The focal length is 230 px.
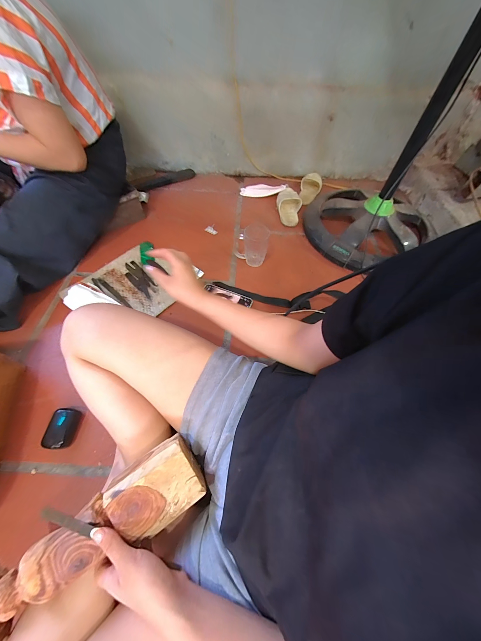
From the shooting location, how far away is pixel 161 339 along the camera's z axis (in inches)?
15.66

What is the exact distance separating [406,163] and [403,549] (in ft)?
2.90

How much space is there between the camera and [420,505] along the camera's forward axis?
143mm

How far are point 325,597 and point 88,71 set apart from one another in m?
1.03

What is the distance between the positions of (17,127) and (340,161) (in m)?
1.17

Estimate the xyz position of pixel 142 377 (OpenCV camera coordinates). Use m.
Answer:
(-0.162, 0.095, 0.374)

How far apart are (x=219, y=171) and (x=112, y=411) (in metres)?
1.12

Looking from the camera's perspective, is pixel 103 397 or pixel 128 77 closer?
pixel 103 397

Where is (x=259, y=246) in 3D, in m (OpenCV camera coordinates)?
(0.059, -0.227, 0.695)

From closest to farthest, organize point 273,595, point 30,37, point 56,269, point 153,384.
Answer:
point 273,595 < point 153,384 < point 30,37 < point 56,269

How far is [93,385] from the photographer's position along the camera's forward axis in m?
0.38

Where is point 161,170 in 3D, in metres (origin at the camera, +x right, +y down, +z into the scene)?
(-0.380, -0.727, 1.094)

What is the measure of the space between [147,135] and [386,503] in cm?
138.1

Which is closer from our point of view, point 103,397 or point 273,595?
point 273,595

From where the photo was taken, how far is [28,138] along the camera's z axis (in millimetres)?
519

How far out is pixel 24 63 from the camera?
0.45m

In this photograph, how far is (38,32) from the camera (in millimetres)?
461

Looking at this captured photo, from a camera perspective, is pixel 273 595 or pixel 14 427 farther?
pixel 14 427

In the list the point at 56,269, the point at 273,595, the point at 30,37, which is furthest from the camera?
the point at 56,269

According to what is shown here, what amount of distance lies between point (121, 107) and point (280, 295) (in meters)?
1.04

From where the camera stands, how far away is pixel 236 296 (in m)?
0.68

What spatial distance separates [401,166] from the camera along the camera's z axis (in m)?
0.68

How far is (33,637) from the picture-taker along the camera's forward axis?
276mm
